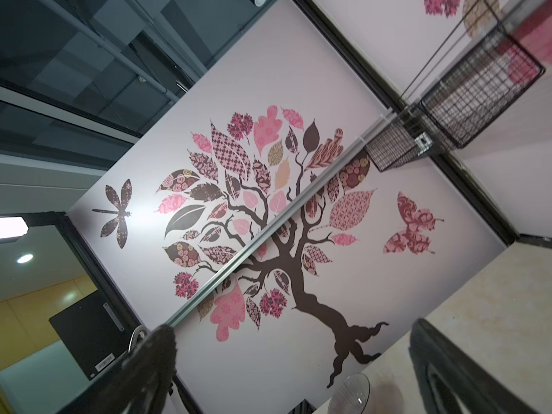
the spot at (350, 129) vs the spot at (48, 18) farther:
The spot at (48, 18)
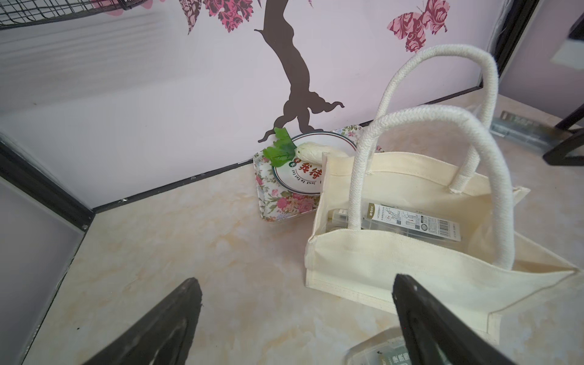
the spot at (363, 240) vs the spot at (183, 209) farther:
The spot at (183, 209)
